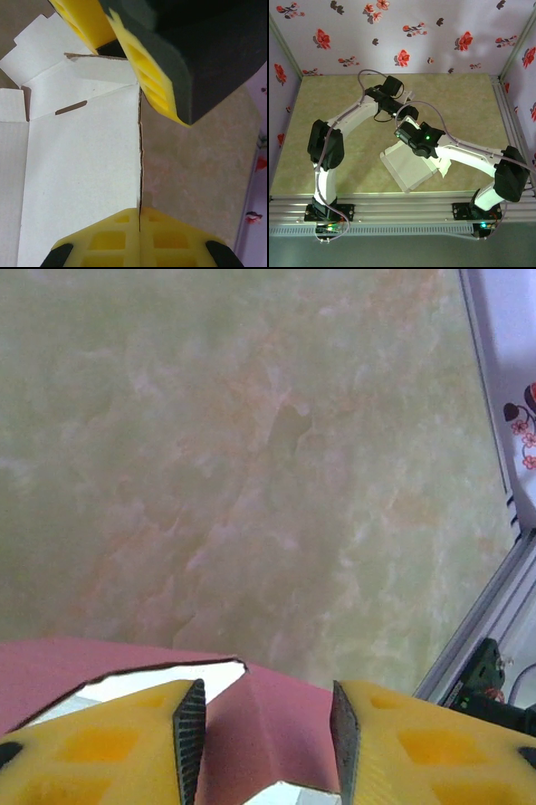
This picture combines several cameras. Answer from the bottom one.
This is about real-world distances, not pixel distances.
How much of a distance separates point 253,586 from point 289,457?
0.301 ft

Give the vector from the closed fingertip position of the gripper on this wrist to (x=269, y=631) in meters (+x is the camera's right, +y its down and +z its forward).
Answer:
(0.001, 0.034, 0.202)

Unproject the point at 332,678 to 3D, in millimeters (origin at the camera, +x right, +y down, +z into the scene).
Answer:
(50, 110, 342)

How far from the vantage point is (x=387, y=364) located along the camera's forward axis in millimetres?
368

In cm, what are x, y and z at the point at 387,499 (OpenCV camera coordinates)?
(10.3, -3.2, 37.7)

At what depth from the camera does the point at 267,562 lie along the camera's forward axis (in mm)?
293

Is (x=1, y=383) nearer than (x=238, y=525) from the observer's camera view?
Yes

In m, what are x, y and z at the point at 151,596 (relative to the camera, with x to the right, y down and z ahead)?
(-0.064, 0.033, 0.241)

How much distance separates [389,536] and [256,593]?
15.0cm

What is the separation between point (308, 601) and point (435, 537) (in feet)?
0.587

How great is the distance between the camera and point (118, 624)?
0.230 m

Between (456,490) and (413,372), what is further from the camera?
(456,490)

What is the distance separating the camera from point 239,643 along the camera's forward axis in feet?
0.925

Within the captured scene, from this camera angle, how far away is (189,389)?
25.0 centimetres

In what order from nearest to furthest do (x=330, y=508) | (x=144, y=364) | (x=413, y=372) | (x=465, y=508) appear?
(x=144, y=364), (x=330, y=508), (x=413, y=372), (x=465, y=508)

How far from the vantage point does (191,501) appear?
0.254m

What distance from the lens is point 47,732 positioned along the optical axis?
0.217ft

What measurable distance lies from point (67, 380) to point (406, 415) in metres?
0.285

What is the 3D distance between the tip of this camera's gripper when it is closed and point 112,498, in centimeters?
16.0

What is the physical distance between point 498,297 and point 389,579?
380 mm

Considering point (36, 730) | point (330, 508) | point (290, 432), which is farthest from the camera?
point (330, 508)

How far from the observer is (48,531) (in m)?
0.206

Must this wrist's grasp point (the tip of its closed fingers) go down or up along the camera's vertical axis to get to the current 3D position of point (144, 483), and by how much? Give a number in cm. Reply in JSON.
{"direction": "up", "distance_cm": 5.8}

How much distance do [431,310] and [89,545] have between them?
376 mm

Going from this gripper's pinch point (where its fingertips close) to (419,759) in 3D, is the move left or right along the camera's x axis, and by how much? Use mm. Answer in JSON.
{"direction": "right", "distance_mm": 21}

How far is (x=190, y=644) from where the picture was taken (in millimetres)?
258
